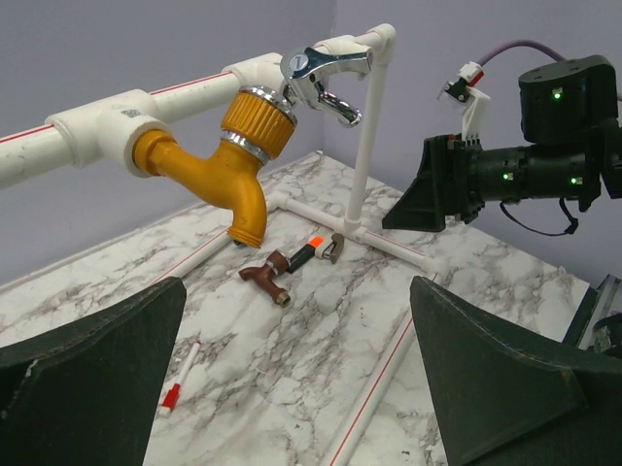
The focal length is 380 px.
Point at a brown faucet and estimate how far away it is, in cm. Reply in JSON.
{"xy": [275, 266], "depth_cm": 65.4}
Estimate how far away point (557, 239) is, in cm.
77.6
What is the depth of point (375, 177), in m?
1.02
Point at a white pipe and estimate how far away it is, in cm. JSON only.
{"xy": [379, 70], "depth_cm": 56.5}
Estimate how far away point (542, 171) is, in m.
0.36
